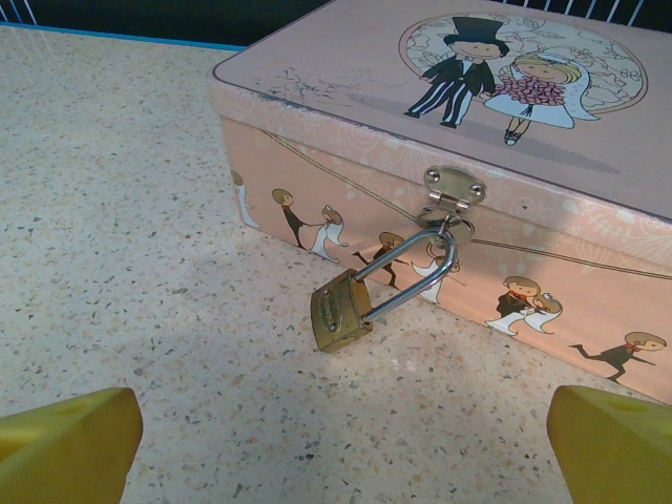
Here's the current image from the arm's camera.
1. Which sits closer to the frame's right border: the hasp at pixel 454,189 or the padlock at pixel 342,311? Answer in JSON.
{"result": "the hasp"}
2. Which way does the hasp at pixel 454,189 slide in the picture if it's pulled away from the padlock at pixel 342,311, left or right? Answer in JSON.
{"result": "right"}
